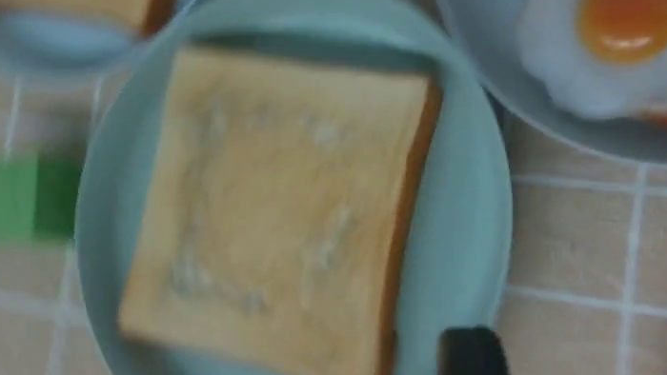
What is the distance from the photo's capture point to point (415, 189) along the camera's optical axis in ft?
1.06

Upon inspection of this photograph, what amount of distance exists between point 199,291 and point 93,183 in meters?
0.08

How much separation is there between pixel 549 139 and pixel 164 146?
0.15 m

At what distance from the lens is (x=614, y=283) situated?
29.6 cm

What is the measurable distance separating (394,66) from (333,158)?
0.05m

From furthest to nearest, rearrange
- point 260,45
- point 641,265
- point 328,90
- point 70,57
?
point 70,57, point 260,45, point 328,90, point 641,265

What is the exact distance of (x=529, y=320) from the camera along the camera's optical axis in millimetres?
305

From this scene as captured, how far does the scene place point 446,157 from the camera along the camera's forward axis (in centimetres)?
32.4

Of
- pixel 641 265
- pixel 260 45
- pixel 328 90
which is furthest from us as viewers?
pixel 260 45

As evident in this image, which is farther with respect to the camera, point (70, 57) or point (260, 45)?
point (70, 57)

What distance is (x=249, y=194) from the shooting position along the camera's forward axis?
1.083 feet

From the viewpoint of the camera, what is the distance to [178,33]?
1.215 feet

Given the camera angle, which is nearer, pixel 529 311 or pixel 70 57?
pixel 529 311

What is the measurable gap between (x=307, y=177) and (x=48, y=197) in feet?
0.40

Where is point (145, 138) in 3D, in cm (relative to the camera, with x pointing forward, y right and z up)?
(38.2, -8.3, 2.2)

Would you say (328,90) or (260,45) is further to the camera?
(260,45)

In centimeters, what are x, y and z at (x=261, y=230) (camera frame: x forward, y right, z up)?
(32.4, -2.7, -1.6)

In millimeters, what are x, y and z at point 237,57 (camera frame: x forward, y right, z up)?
(345, -38, 52)

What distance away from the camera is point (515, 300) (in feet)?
1.01

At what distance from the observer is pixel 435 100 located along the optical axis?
0.32m

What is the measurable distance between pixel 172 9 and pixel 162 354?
0.15m

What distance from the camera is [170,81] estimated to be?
356 millimetres

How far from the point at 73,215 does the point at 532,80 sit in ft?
0.67
